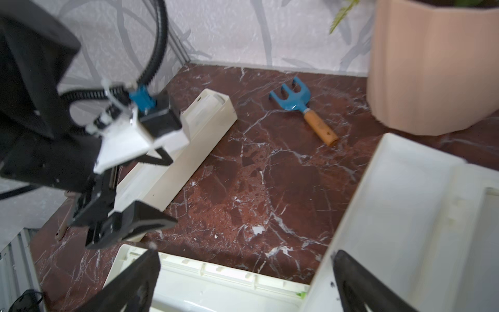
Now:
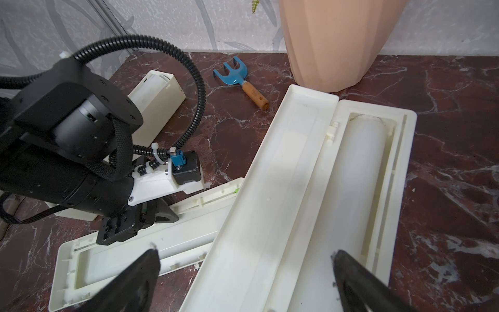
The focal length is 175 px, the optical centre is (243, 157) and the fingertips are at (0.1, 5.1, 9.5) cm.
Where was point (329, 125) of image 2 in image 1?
[450, 201]
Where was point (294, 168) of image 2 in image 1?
[395, 256]
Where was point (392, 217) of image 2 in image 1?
out of view
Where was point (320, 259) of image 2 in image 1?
out of view
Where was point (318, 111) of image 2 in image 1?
[426, 174]
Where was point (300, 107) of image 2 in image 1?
[398, 165]
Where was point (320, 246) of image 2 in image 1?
out of view
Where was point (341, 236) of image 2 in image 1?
out of view
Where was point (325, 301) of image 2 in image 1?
out of view
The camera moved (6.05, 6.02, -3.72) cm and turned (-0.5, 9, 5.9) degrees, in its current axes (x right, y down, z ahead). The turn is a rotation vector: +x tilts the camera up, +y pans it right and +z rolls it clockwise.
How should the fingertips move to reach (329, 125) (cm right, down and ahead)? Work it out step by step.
In image 1: (450, 201)
Lens distortion: small
Corrected for the turn = (450, 201) rotated by (0.5, -9, -5.9) degrees = (396, 176)
Disparity in x = 396 - 329 = 67 px
Pixels from centre = 396 - 243 = 153 px
Depth = (focal length * move right - pixels from centre * move ahead) / disparity = (175 * 6.05 - 153 * (-3.72)) / 67 = (1058.75 - (-569.16)) / 67 = 1627.91 / 67 = 24.3 cm
Right of the camera ~ 11.9 cm
Down from the camera ~ -4.1 cm
From the fingertips = (right, down, depth) - fingertips = (11.9, -4.1, 24.3) - (0.1, 5.1, 9.5) = (11.8, -9.2, 14.8) cm
If I closed now, would that point be between the fingertips? no
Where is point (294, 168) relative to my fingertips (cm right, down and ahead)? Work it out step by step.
In image 1: (395, 256)
Lens distortion: small
Corrected for the turn = (395, 256) rotated by (0.5, -9, -5.9) degrees = (360, 230)
Disparity in x = 360 - 294 = 66 px
Pixels from centre = 360 - 243 = 117 px
Depth = (focal length * move right - pixels from centre * move ahead) / disparity = (175 * 6.05 - 117 * (-3.72)) / 66 = (1058.75 - (-435.24)) / 66 = 1493.99 / 66 = 22.6 cm
Right of the camera = (x - centre x) * depth / focal length = (294 - 243) * 22.6 / 175 = 6.6 cm
Down from the camera = (y - centre y) * depth / focal length = (168 - 157) * 22.6 / 175 = 1.4 cm
From the fingertips = (right, down, depth) - fingertips = (6.6, 1.4, 22.6) - (0.1, 5.1, 9.5) = (6.5, -3.7, 13.1) cm
If I closed now, would that point be between the fingertips? no
